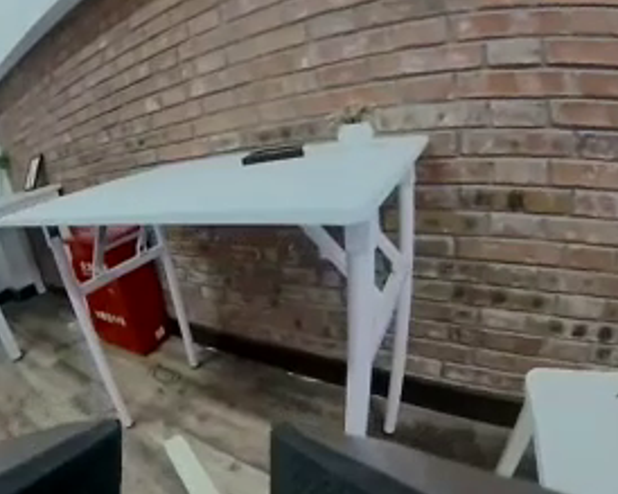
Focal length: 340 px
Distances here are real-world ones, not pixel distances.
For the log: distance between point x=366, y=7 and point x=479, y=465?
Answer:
109.7 centimeters
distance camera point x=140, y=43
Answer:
92.6 centimeters
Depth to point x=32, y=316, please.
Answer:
157.6 centimeters
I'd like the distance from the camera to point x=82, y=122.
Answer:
116.7 centimeters
